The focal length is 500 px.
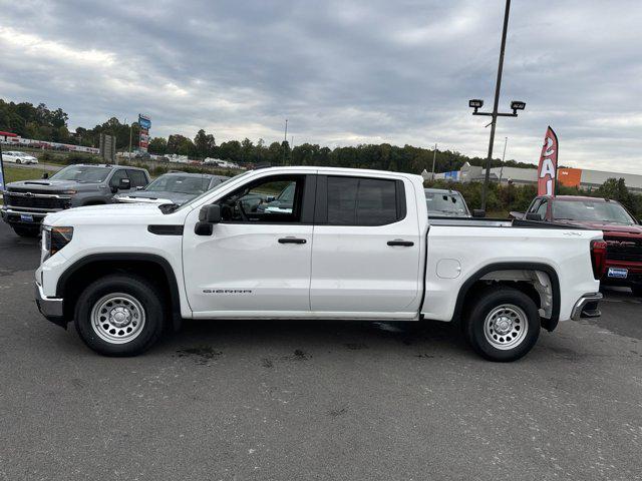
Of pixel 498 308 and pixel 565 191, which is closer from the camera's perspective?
pixel 498 308

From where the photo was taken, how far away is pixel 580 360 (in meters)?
5.43

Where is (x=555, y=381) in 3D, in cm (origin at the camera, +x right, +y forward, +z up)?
(223, 474, -134)

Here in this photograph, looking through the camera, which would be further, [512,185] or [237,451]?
[512,185]

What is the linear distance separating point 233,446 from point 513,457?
1.86 meters

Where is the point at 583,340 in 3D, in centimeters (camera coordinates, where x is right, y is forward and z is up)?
(328, 622, -125)

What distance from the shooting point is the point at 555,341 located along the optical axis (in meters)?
6.08

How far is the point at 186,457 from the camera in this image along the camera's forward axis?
3135 millimetres

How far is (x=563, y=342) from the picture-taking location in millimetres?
6070

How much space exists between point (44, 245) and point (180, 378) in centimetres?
187

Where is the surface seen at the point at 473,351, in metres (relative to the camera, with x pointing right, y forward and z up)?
(1.62, 5.27, -1.17)

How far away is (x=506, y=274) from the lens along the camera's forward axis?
5203 mm

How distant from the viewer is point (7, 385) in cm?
402

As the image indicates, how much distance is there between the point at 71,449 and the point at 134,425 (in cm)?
44

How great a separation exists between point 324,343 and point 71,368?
8.20 ft

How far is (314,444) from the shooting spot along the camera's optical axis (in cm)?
337

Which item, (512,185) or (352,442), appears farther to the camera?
(512,185)

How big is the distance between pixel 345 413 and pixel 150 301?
2.11 meters

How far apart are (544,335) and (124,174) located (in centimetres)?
1099

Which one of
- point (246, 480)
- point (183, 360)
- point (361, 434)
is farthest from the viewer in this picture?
point (183, 360)

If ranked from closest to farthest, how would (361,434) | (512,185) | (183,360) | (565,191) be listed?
(361,434) → (183,360) → (512,185) → (565,191)

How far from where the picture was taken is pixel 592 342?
20.2ft

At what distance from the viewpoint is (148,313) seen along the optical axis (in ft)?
15.4
